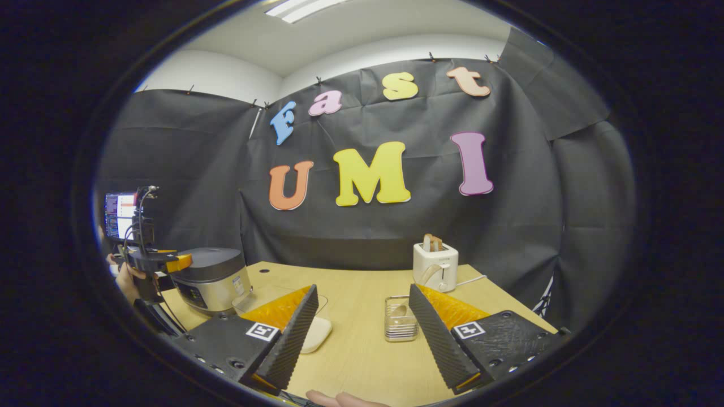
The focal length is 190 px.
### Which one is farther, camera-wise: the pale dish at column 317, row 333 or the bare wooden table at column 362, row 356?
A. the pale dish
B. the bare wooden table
A

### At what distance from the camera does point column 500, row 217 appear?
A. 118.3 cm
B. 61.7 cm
B

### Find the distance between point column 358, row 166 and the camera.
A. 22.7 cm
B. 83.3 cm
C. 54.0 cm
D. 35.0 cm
B

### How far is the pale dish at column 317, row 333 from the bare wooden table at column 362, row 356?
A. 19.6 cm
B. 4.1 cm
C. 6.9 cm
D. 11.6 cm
D

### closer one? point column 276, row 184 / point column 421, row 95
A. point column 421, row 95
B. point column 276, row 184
A

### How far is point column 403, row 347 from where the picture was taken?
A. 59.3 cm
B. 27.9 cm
B

